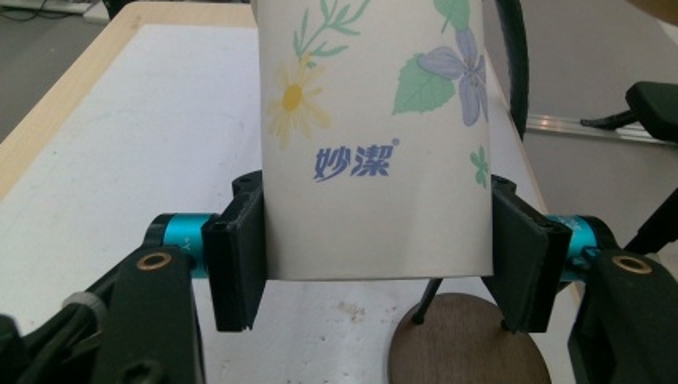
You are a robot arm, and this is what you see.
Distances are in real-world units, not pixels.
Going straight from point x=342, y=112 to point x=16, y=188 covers 40.4 cm.
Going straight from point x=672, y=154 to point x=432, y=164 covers 170.6 cm.
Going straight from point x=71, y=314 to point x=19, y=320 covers 27.9 cm.
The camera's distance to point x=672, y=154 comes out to 126.1 cm.
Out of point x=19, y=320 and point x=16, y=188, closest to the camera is point x=19, y=320.
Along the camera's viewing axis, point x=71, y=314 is 6.0 cm out.
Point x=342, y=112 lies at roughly 6.5 cm from the camera.
